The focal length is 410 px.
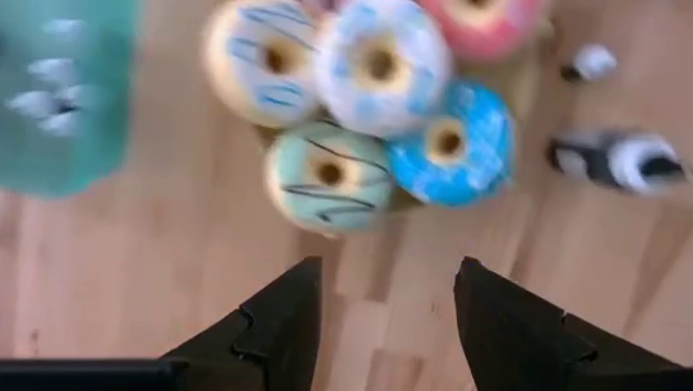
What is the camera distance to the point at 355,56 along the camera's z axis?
248mm

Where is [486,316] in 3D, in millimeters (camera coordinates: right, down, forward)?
(29, 25, 84)

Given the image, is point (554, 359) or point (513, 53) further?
point (513, 53)

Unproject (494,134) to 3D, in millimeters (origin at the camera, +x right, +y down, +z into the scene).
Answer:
(92, -38, 255)

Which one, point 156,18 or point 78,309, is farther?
point 78,309

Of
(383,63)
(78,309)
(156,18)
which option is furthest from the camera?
(78,309)

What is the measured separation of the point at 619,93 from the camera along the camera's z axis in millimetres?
293

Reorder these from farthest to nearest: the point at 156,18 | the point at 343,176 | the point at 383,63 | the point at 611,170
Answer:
the point at 156,18 > the point at 343,176 > the point at 383,63 > the point at 611,170

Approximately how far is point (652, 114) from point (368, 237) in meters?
0.228

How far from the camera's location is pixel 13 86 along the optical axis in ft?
1.057

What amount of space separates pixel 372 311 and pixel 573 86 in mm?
228

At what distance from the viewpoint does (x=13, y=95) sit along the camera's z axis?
0.323 metres

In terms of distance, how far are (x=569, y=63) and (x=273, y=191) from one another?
0.744ft

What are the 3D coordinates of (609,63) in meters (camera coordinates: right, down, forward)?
(0.161, -0.081, 0.248)

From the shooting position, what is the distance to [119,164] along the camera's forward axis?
1.073ft

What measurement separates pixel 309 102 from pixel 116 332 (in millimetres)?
261

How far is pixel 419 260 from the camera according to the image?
32.5 centimetres

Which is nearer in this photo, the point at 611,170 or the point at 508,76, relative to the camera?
the point at 611,170

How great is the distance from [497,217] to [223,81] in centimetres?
21.7

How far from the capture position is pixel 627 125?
0.297m

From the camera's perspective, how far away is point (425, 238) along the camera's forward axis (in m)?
0.321

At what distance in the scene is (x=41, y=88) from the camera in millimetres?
321

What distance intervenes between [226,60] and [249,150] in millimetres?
88
